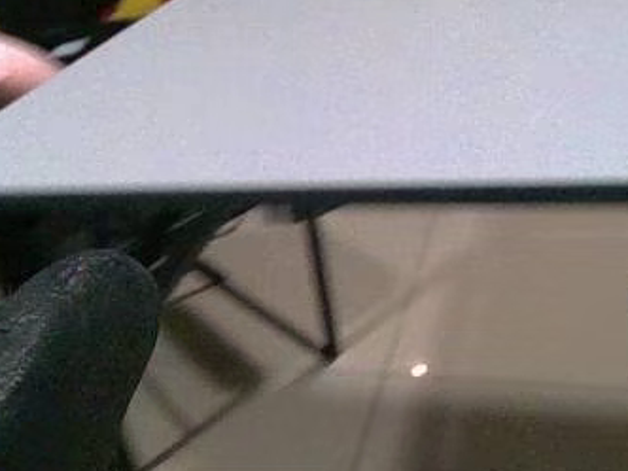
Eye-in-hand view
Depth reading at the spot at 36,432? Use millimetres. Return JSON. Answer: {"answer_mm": 68}
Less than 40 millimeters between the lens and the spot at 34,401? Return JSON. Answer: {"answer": false}
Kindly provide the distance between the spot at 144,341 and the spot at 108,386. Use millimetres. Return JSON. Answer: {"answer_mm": 13}
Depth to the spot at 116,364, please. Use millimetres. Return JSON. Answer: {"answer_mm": 85}
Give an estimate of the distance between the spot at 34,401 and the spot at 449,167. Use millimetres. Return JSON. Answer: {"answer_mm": 381}
